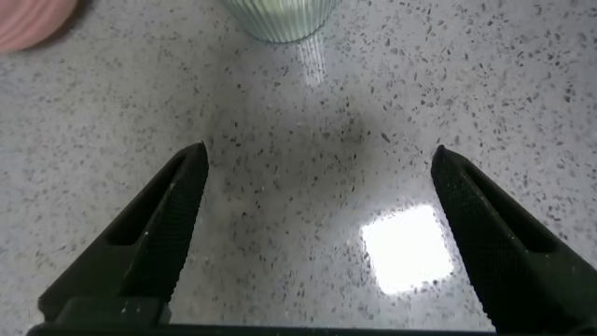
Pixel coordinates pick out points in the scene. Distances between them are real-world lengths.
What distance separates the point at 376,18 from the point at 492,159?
116 mm

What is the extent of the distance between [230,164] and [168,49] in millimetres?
91

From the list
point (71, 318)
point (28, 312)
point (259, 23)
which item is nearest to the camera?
point (71, 318)

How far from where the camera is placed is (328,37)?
0.644 ft

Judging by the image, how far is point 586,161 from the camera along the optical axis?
7.18 inches

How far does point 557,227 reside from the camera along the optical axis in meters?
0.185

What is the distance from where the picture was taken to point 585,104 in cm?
18.1

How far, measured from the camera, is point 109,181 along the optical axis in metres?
0.216

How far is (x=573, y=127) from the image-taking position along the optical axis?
18.2cm

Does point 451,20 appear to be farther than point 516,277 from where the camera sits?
Yes

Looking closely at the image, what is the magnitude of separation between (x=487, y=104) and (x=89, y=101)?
271 millimetres

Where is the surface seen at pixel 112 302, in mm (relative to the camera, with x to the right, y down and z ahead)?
(-38, 28, 63)

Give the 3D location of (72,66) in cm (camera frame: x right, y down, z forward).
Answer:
(-16.0, -7.3, 21.6)

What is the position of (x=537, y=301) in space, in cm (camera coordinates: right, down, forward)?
(5.6, 3.1, 6.9)

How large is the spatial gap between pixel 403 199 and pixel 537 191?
0.268ft

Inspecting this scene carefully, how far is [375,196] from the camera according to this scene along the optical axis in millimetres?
197

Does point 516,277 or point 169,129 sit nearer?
point 516,277

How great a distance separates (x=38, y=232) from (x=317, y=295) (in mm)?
212

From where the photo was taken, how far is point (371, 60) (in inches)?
7.63

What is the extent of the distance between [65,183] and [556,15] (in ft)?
1.133

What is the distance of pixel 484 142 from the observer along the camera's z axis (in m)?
0.188

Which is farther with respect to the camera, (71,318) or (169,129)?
(169,129)

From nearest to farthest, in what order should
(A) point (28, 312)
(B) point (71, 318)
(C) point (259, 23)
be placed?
(B) point (71, 318) < (C) point (259, 23) < (A) point (28, 312)
